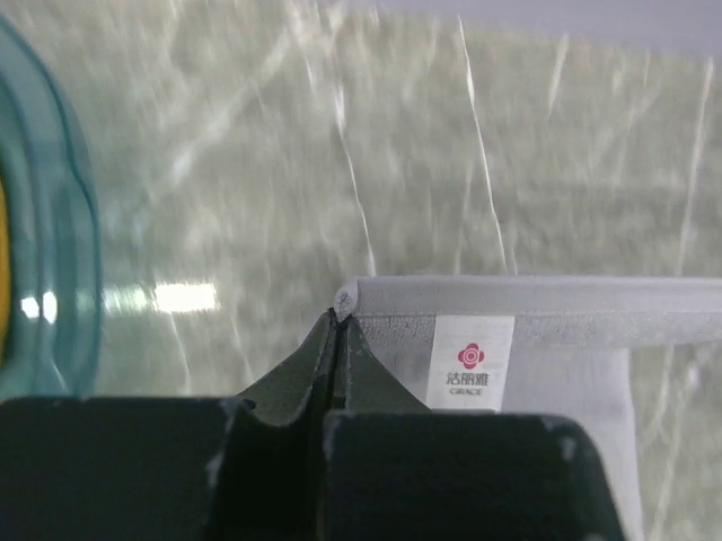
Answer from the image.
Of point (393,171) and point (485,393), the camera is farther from point (393,171).
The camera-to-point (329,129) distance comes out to twenty-nine centimetres.
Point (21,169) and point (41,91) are three centimetres apart.
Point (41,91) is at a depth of eighteen centimetres.
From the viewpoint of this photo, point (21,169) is eighteen centimetres away.
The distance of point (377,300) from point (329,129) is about seventeen centimetres.
